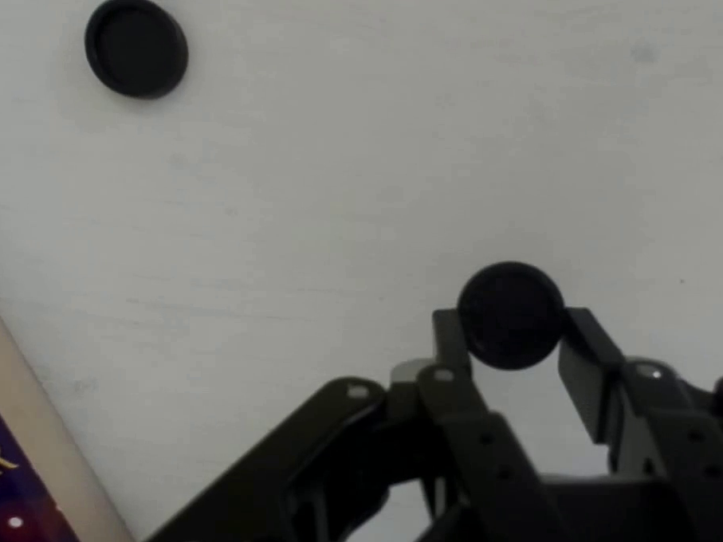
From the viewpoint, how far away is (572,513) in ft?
0.28

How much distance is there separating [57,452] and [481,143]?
18.7 cm

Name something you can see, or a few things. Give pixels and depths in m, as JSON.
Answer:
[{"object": "black disc", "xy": [509, 316], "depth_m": 0.167}]

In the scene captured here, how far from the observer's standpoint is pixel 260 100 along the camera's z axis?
0.20 m

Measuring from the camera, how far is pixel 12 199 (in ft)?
0.72

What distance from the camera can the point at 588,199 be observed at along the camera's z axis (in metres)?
0.20

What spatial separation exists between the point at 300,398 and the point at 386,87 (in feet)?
0.39

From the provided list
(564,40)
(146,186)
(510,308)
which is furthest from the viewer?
(146,186)

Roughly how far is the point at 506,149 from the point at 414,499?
13.7cm

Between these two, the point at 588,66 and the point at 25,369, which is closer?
the point at 588,66

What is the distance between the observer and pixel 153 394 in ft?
0.75

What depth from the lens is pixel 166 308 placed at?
0.22 m

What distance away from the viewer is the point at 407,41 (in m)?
0.19

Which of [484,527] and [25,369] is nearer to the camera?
[484,527]

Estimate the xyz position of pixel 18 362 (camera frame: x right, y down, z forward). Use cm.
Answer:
(-12.3, 3.3, 22.2)

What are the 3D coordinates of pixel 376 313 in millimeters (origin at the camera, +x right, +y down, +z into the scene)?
(6, 16, 214)

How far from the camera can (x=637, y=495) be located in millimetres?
90

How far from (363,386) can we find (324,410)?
10 mm
